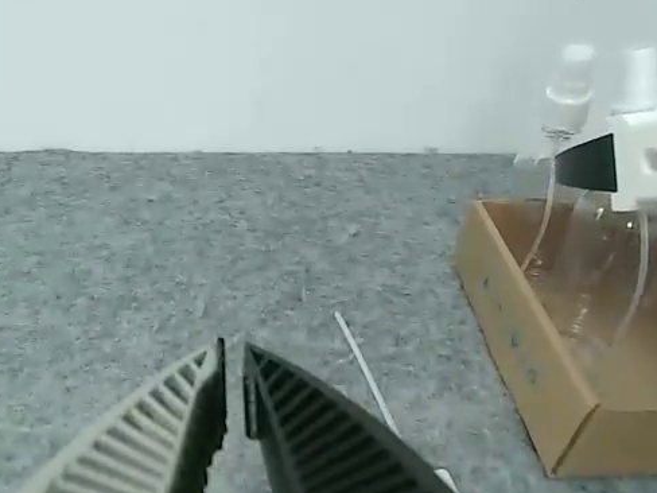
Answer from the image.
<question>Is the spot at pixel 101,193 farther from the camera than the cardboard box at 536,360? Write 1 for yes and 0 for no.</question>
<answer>1</answer>
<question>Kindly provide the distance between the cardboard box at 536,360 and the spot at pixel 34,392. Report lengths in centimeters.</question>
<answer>24.3 centimeters.</answer>
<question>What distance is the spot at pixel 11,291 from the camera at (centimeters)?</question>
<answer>34.5 centimeters.</answer>
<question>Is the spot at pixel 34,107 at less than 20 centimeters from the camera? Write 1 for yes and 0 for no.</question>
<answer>0</answer>
